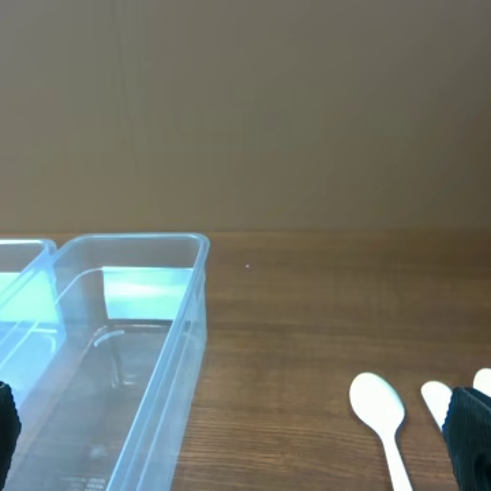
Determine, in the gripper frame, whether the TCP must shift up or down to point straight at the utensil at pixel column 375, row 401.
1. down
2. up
1. down
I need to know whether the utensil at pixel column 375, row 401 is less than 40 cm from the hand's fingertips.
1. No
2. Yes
2. Yes
